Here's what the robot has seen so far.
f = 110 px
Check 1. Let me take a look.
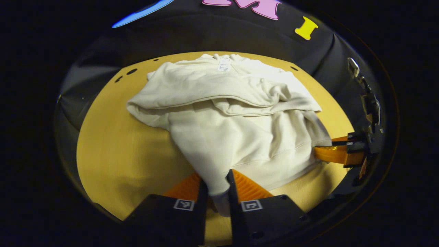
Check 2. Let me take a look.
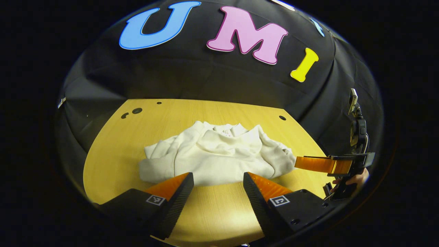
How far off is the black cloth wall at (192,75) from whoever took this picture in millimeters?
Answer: 437mm.
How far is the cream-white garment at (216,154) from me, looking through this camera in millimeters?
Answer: 343mm.
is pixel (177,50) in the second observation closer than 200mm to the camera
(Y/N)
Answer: N.
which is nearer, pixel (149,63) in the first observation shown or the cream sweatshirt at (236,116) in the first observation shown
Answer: The cream sweatshirt at (236,116) in the first observation shown.
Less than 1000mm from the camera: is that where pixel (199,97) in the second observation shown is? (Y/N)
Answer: Y.
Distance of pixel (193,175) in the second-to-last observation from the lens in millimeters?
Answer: 116mm.
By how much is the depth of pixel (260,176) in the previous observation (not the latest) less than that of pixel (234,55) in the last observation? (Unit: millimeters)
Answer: 242mm.
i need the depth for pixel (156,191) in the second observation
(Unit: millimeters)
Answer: 75mm.
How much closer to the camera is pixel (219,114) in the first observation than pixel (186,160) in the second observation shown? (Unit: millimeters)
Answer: 106mm.
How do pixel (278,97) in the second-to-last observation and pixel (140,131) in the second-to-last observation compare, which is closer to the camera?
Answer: Pixel (140,131) in the second-to-last observation.
